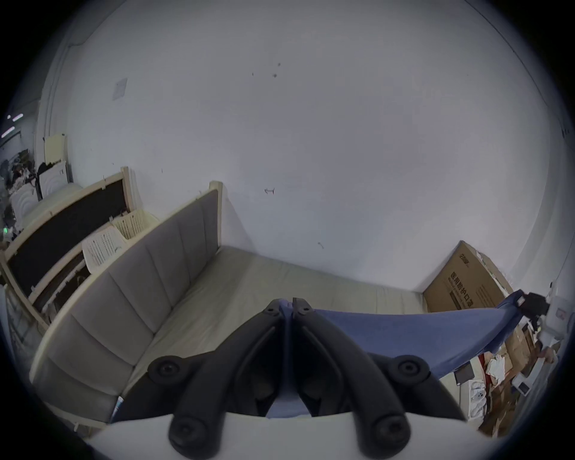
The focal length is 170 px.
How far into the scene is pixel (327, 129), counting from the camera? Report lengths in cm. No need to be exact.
62 centimetres

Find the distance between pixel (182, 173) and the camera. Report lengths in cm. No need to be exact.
83 centimetres

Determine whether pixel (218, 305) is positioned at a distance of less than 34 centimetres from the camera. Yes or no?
no

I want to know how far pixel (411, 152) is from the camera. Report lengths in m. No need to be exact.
0.58 metres

